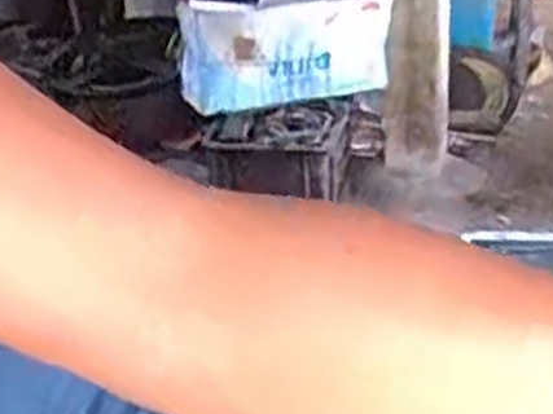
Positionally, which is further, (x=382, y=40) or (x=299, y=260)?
(x=382, y=40)

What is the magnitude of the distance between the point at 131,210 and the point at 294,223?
51 millimetres

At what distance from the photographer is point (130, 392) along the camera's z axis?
33.2 cm

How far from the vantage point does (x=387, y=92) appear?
1856mm

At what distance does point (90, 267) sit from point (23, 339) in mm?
33

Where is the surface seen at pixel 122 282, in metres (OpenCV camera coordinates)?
(-0.047, 0.023, 0.308)

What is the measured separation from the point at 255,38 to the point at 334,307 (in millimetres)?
1479

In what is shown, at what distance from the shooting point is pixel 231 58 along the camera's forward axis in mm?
1748

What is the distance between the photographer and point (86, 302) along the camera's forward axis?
309 millimetres

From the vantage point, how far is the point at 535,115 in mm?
2329

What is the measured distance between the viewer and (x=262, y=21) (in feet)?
5.786

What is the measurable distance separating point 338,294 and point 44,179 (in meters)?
0.096

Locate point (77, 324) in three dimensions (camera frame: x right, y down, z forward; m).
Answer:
(-0.061, 0.036, 0.311)

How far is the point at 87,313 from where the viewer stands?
0.309 meters

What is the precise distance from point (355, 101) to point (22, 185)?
5.506ft

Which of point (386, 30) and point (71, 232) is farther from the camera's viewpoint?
point (386, 30)

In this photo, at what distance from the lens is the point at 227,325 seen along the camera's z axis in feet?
1.006

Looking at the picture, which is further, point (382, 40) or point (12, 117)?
point (382, 40)

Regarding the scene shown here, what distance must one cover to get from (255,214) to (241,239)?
0.011 metres

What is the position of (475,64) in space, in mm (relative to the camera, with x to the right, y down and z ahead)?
(395, -283, 2001)

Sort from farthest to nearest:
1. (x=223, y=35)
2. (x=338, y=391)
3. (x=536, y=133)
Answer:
(x=536, y=133) → (x=223, y=35) → (x=338, y=391)

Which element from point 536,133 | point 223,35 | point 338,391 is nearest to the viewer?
point 338,391

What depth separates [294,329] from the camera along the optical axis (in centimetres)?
30.7
